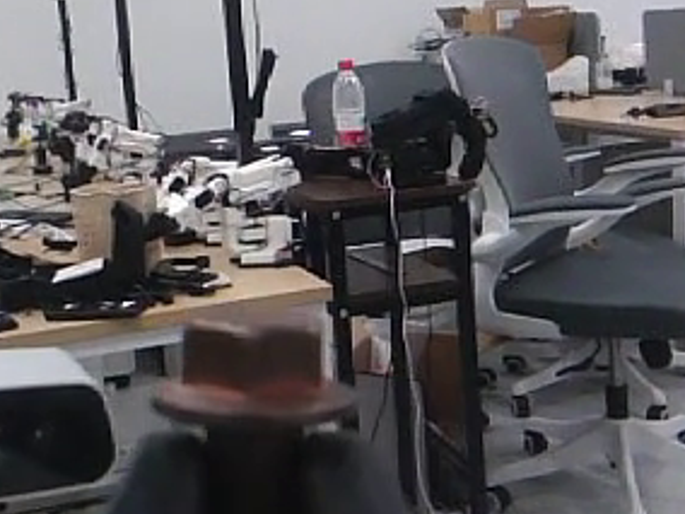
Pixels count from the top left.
Which is nearer to us in this shot, the spot at pixel <261, 298> or the spot at pixel <493, 273>?
spot at pixel <261, 298>
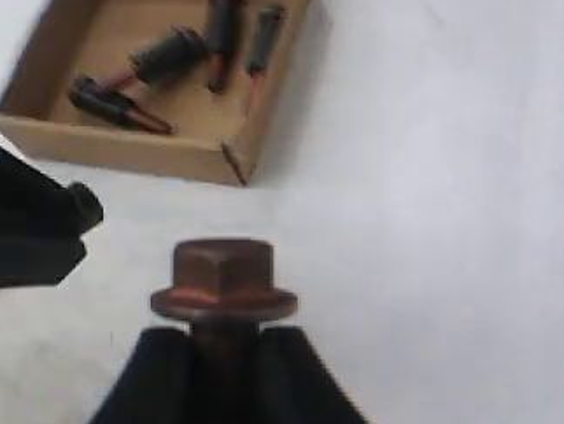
Which is nearer to us in this shot, the bolt at pixel <225, 286> or the spot at pixel <372, 55>?
bolt at pixel <225, 286>
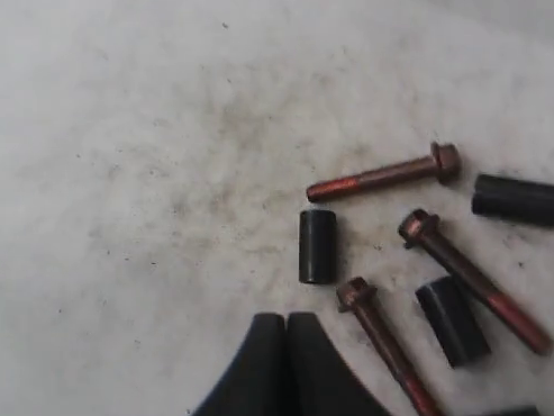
Which is nearer to us in this shot, the short cylindrical sleeves at pixel <317, 245> or the white cloth bench cover at pixel <94, 124>?
short cylindrical sleeves
